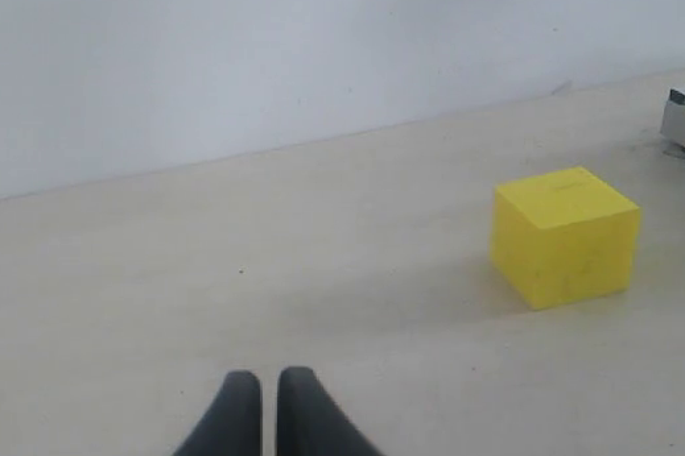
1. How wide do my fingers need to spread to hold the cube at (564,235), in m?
0.091 m
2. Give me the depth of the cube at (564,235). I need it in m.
0.366 m
